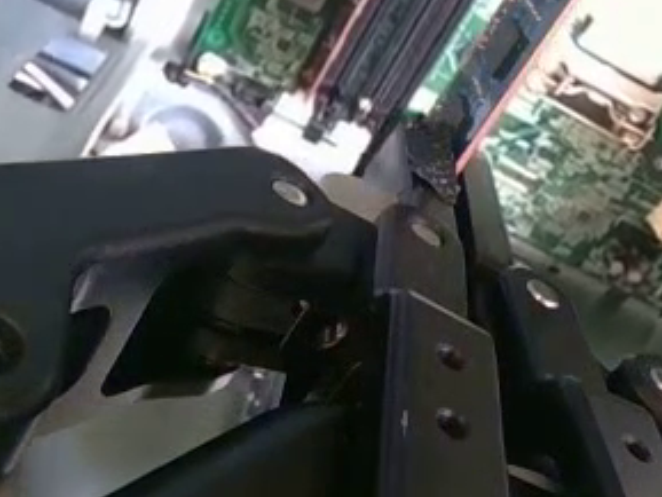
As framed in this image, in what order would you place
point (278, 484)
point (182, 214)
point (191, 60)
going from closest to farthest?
point (278, 484) → point (182, 214) → point (191, 60)

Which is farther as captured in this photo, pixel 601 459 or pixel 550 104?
pixel 550 104

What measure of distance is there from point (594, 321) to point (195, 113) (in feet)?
0.54

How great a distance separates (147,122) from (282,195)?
0.633 ft

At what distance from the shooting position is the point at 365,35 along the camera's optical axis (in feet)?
0.91

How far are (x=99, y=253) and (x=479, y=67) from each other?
3.73 inches

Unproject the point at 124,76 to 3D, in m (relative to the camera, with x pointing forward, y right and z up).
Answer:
(0.276, -0.062, 0.052)

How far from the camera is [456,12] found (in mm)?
273

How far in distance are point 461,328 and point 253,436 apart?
0.096ft

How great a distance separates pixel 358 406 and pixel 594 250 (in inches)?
9.90

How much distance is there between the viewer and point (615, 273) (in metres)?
0.33

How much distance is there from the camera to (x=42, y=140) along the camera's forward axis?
0.23m

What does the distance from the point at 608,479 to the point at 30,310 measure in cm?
5.4

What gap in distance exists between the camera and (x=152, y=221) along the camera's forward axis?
3.70 inches

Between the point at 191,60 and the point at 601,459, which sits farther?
the point at 191,60

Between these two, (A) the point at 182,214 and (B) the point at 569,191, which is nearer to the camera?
(A) the point at 182,214

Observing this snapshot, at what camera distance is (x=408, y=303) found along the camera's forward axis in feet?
0.33

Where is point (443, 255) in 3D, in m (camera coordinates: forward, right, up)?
(0.121, 0.015, -0.001)

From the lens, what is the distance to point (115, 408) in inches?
3.93

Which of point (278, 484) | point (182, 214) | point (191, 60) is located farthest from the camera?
point (191, 60)

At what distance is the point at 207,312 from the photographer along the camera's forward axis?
0.11 meters

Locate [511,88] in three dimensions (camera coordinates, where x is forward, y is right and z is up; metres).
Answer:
(0.149, 0.030, 0.027)

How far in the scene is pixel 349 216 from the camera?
123 millimetres
